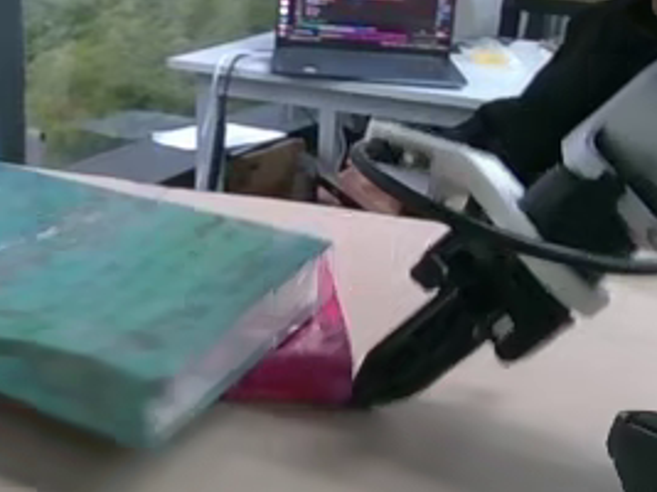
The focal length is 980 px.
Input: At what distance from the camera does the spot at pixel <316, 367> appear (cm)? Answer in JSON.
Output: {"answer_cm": 44.1}
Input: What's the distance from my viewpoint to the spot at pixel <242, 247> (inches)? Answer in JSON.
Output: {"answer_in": 18.0}
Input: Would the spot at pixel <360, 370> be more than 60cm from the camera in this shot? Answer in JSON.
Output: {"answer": false}
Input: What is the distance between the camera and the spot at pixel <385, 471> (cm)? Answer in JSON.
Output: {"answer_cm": 38.6}
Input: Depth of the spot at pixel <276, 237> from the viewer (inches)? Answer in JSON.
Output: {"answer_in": 18.5}
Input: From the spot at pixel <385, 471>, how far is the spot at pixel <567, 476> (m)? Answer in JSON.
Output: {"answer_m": 0.073}
